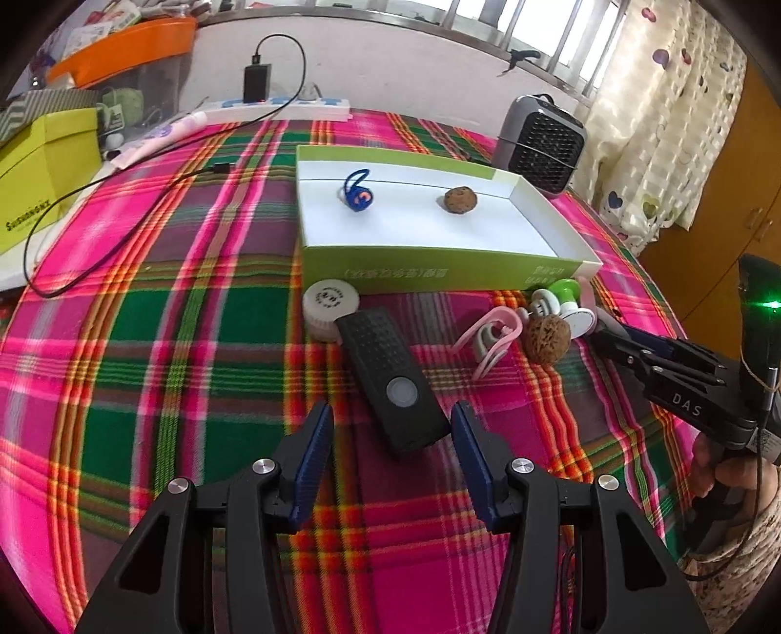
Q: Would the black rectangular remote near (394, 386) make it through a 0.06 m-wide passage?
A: yes
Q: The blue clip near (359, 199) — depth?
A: 21.2 cm
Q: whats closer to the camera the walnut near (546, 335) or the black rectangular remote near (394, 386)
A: the black rectangular remote
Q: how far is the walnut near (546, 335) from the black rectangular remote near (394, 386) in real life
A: 10.1 cm
